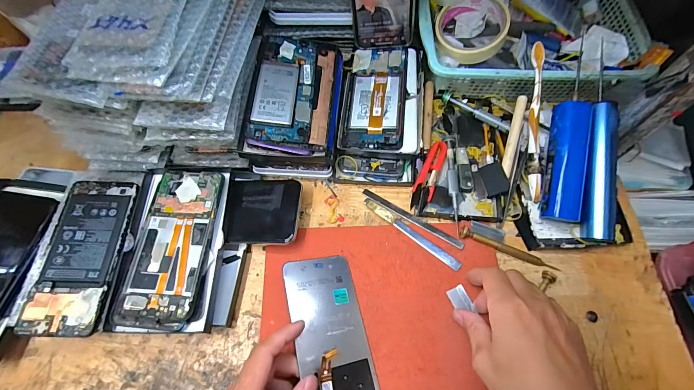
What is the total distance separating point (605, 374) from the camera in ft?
1.07

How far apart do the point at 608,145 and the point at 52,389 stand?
0.62 metres

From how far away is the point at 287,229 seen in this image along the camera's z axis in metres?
0.36

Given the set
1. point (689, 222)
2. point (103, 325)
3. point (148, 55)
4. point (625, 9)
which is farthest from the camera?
point (689, 222)

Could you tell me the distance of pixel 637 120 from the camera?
348 millimetres

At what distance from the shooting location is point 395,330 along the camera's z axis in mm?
343

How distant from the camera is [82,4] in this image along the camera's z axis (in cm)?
33.0

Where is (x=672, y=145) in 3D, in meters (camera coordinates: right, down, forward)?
(0.479, -0.073, 0.499)

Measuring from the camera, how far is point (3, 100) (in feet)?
1.49

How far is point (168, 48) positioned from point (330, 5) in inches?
8.53

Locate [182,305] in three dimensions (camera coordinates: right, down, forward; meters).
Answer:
(-0.158, 0.106, 0.326)

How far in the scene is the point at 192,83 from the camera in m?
0.30

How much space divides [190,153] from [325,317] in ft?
0.81

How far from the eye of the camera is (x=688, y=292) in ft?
1.13

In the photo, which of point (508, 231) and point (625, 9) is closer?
point (508, 231)

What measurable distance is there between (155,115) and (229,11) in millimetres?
131

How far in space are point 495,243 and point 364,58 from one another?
0.931 feet

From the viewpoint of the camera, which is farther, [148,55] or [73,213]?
[73,213]

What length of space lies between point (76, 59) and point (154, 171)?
0.459ft

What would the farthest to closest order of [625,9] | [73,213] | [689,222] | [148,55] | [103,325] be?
[689,222]
[625,9]
[73,213]
[103,325]
[148,55]

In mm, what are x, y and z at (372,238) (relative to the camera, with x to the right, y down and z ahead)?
(29, 50, 387)

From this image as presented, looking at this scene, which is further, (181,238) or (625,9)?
(625,9)

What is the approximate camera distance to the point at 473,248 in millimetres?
377
